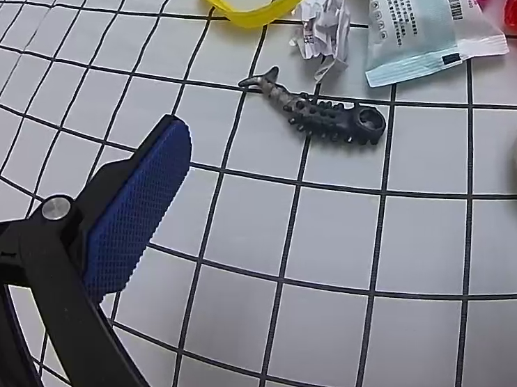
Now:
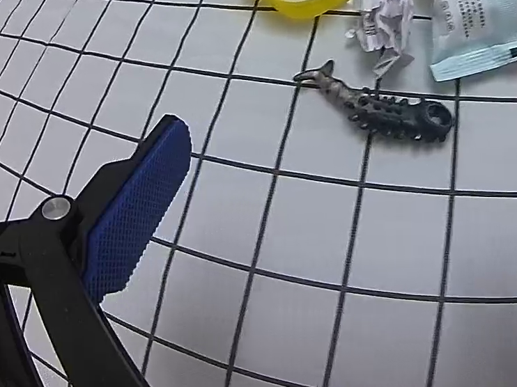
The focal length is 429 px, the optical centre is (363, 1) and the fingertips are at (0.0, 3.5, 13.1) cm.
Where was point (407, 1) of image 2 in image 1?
[342, 11]
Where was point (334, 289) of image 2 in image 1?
[272, 280]
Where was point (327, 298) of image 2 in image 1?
[265, 289]
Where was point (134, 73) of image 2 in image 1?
[100, 79]
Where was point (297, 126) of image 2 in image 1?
[243, 128]
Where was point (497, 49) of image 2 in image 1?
[430, 57]
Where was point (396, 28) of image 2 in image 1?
[333, 37]
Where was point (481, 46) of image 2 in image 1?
[415, 54]
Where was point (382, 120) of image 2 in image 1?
[316, 124]
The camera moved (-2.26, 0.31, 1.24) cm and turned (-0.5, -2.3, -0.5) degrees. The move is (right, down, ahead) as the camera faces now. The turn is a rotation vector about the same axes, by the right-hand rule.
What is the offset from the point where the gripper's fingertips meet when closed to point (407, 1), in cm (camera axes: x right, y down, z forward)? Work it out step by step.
Same point in image 1: (342, 11)
Lens distortion: small
Corrected for the turn = (342, 11) rotated by (0.5, 2.3, 0.5) degrees = (359, 7)
Disparity in x = 359 - 407 = -48 px
Pixels from centre = 359 - 363 = -4 px
Depth = (focal length × move right - pixels from centre × move ahead) / disparity = (429 × (-2.26) - (-4) × 1.24) / (-48) = (-969.54 - (-4.96)) / (-48) = -964.58 / (-48) = 20.1 cm
Right of the camera = (x - centre x) × depth / focal length = (407 - 363) × 20.1 / 429 = 2.1 cm
Down from the camera = (y - centre y) × depth / focal length = (1 - 1) × 20.1 / 429 = 0.0 cm
From the fingertips = (right, down, depth) - fingertips = (2.1, 0.0, 20.1) - (0.0, 3.5, 13.1) = (2.1, -3.5, 7.0) cm
Between the fingers? no
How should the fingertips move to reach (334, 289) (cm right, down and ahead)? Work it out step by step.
Same point in image 1: (272, 280)
Lens distortion: too large to triangulate
Depth ≈ 14.4 cm
Right of the camera ≈ -1.2 cm
Down from the camera ≈ 11.6 cm
From the fingertips = (right, down, depth) - fingertips = (-1.2, 11.6, 14.4) - (0.0, 3.5, 13.1) = (-1.2, 8.1, 1.3) cm
Between the fingers? no
